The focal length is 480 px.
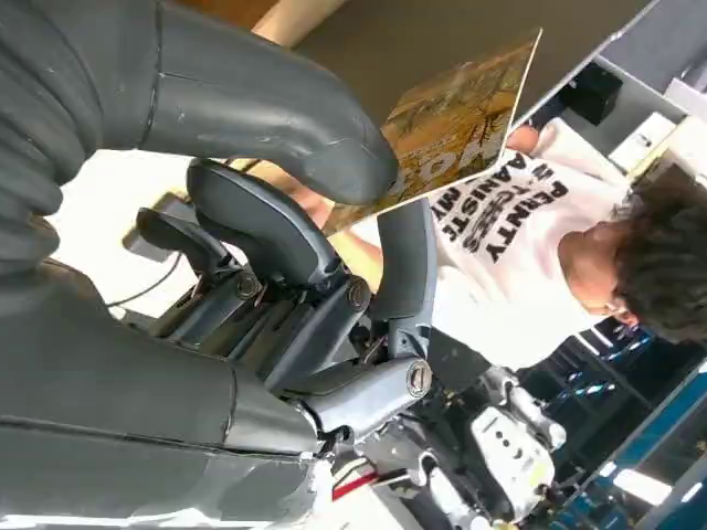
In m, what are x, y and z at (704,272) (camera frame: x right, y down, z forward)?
(0.501, 0.010, 0.642)

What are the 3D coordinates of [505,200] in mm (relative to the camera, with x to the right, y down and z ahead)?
(296, -126, 911)

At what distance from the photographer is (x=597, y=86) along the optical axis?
2554 millimetres

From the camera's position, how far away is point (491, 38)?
12.65 inches

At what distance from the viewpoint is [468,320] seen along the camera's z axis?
0.84 meters

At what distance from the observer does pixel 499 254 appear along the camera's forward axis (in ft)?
2.83

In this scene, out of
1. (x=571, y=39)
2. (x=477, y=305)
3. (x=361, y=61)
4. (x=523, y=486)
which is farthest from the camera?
(x=523, y=486)

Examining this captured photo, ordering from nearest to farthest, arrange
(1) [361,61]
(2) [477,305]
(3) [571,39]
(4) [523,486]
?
(3) [571,39], (1) [361,61], (2) [477,305], (4) [523,486]

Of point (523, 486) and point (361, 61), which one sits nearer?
point (361, 61)

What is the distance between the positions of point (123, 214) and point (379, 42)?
0.923ft

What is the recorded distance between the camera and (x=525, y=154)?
3.253 ft

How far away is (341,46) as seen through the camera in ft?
1.29

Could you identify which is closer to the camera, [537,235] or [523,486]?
[537,235]

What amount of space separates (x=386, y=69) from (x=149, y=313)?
40.0 cm

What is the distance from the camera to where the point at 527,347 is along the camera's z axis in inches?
33.88

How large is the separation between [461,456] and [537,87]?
6.254ft

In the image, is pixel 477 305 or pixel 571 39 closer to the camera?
pixel 571 39

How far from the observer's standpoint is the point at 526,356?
0.87 metres

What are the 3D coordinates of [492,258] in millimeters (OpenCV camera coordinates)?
(257, -11, 867)

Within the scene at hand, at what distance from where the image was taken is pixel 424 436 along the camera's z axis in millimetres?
1952

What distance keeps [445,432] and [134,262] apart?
172.6cm

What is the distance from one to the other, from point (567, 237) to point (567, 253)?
0.03 metres

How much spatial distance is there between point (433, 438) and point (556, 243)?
1.34m
